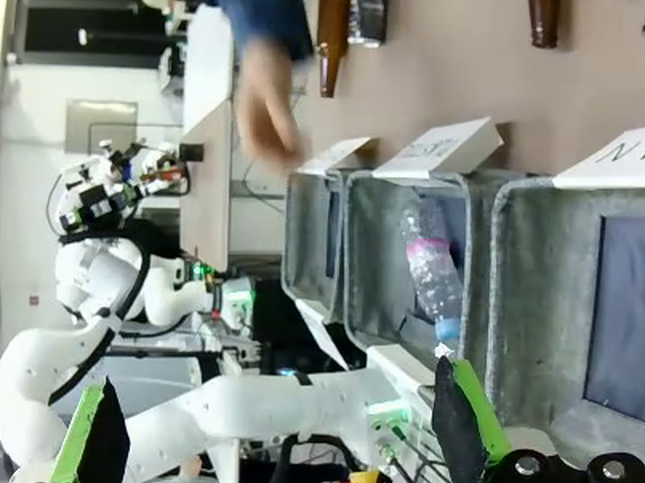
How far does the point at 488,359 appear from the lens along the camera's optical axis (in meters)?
0.42

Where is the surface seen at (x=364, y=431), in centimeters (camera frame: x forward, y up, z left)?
(91.3, -30.5, -7.3)

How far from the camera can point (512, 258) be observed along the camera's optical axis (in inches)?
17.11

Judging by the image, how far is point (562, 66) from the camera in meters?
0.47

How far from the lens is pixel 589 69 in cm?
44.1

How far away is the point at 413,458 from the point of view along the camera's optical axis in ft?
2.90

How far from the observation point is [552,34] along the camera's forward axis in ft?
1.51

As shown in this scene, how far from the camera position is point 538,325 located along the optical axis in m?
0.44

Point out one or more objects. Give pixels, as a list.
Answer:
- dark can (368, 10)

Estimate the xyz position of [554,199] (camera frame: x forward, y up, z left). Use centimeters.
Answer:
(42.2, 3.2, -17.8)

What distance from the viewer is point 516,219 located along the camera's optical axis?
0.43m
